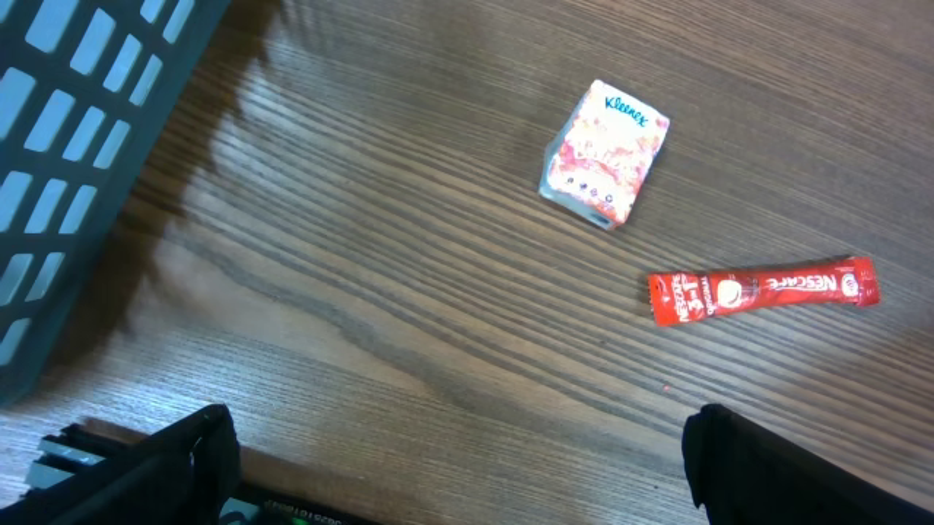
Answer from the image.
Which direction and how far sideways to align the fingertips with the red Nescafe stick sachet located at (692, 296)?
Answer: Right: 0.141 m.
Tell me whether the jaws would still fall short of the red Nescafe stick sachet once pushed 0.34 m along their axis.
Answer: No.
